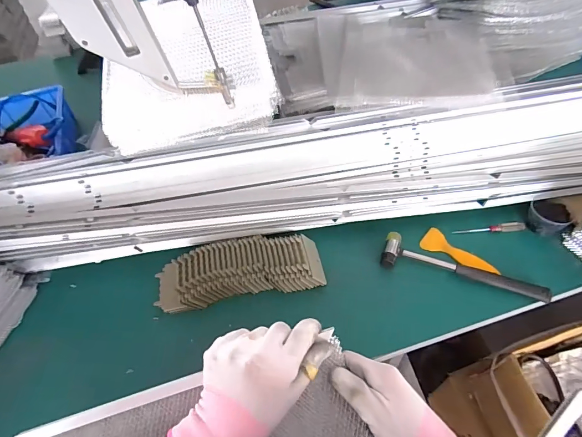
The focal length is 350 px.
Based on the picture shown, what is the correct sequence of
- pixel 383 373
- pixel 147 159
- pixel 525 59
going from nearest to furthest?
pixel 383 373, pixel 147 159, pixel 525 59

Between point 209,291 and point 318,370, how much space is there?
0.249m

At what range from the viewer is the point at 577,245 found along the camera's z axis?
21.92 inches

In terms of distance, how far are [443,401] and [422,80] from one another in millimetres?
671

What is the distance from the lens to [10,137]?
80.4 centimetres

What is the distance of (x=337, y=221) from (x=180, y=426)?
1.244 ft

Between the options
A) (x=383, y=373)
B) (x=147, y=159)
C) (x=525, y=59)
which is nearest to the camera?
(x=383, y=373)

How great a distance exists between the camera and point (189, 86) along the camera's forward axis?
0.376 metres

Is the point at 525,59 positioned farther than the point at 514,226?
Yes

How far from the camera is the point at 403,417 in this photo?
311 millimetres

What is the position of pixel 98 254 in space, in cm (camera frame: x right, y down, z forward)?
(-34.1, 6.3, 62.8)

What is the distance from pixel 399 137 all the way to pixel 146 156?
1.398 feet

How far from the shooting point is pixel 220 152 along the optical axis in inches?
23.41

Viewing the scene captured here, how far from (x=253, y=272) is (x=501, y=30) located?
74.3cm

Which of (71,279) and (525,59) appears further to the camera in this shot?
(525,59)

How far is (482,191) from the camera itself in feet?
1.970

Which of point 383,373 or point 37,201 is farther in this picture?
point 37,201

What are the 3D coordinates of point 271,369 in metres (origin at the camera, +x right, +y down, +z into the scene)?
(-0.016, 0.127, 0.299)

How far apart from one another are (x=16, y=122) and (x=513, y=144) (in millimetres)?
1070

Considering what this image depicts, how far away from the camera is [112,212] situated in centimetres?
57.8

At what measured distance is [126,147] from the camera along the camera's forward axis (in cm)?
56.3

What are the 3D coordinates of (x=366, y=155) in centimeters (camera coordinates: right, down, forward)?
(13.0, -11.0, 61.5)

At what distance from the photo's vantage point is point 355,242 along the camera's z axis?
62.7 centimetres
